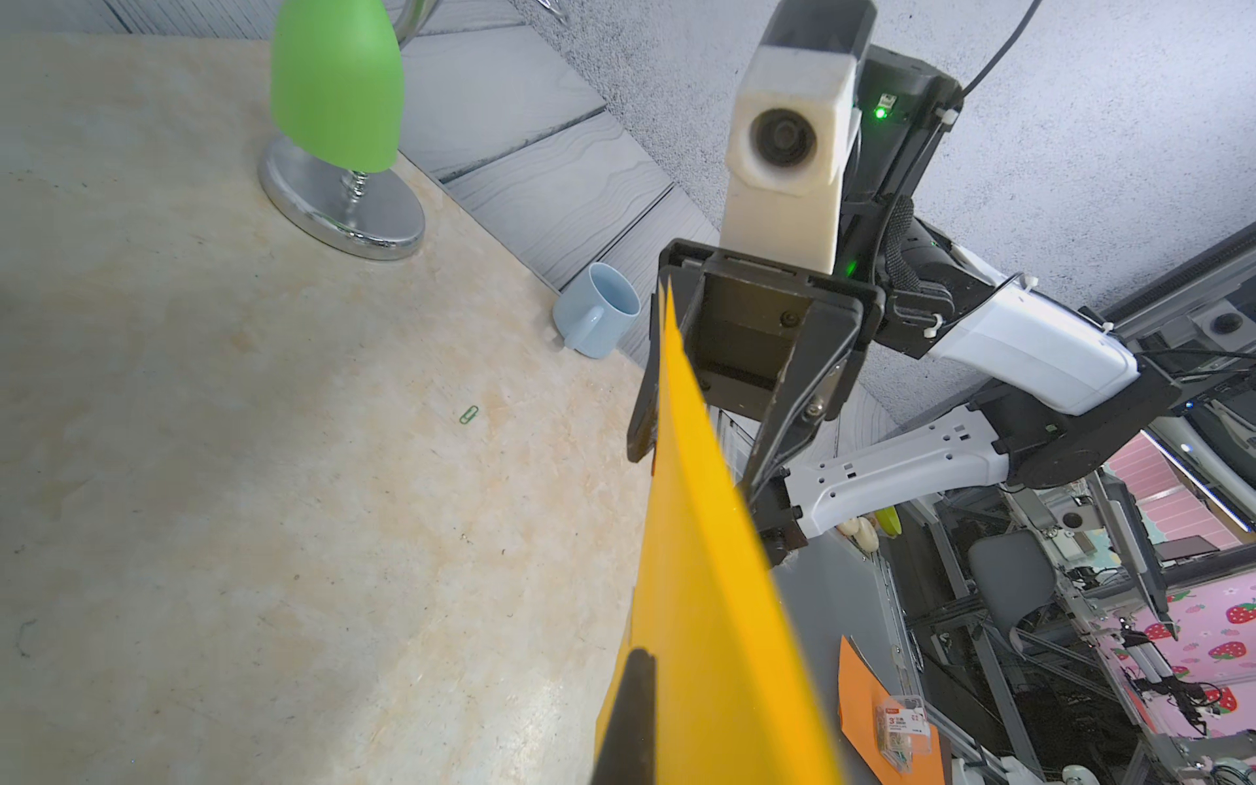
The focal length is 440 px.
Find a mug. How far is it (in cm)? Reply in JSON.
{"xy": [599, 303], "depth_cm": 56.4}
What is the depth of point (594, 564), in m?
0.452
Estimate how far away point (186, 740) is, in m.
0.224
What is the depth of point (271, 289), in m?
0.372
